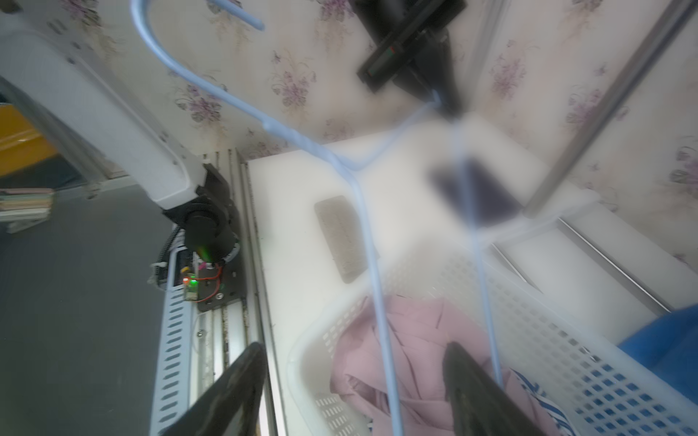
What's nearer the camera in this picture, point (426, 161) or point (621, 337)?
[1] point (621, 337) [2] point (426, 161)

1

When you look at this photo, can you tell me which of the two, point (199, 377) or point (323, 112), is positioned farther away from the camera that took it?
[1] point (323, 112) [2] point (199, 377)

1

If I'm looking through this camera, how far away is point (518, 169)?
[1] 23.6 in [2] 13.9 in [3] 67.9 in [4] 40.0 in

1

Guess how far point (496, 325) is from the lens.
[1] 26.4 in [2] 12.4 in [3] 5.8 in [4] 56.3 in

2

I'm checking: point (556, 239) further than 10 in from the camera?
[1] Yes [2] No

1

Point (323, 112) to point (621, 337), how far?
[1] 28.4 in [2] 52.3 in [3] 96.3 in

1

